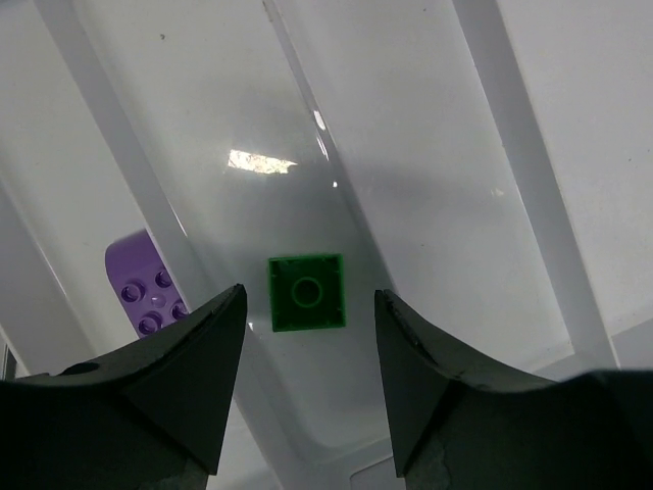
width of the dark green lego @ (x=307, y=286) in scene:
32 mm
lens-to-dark green lego @ (x=307, y=286) distance:
177 mm
3D dist the purple lego @ (x=139, y=278) to the dark green lego @ (x=307, y=286):
73 mm
